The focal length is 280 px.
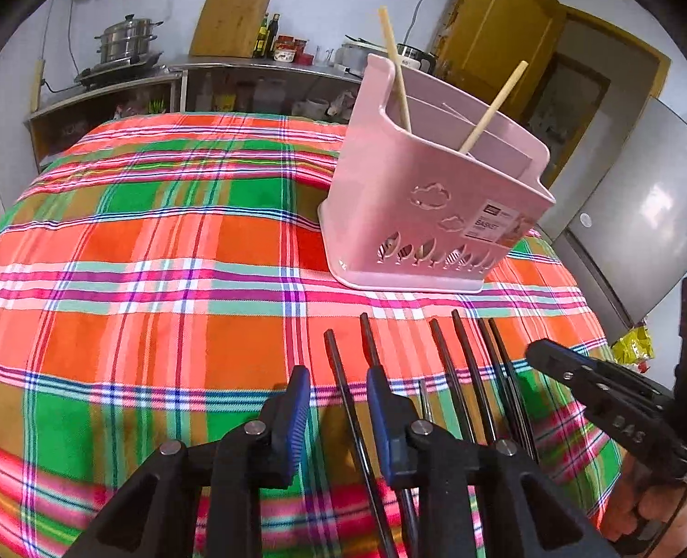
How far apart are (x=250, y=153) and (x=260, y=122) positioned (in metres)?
0.169

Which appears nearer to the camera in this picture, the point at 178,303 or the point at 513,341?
the point at 178,303

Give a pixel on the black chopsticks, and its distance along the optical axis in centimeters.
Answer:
[472,363], 17.3 centimeters

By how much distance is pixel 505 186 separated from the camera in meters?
0.144

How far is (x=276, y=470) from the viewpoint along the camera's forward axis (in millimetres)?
61

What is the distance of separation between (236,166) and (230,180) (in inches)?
1.03

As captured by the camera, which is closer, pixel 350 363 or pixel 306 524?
pixel 306 524

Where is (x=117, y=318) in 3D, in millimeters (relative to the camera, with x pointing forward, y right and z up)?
(122, -129, -20)

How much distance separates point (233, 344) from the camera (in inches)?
5.48

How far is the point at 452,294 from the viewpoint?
0.223 meters

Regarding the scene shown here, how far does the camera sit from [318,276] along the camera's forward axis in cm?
19.0

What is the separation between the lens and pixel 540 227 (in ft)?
7.906

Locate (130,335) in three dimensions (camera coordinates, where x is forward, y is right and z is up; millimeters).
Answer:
(120, -116, -28)

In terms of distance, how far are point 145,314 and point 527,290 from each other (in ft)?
1.119

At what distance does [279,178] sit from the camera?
24.0cm

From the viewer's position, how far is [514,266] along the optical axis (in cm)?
28.7

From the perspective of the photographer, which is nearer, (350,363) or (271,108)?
(350,363)

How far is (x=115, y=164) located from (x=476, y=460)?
0.360 meters
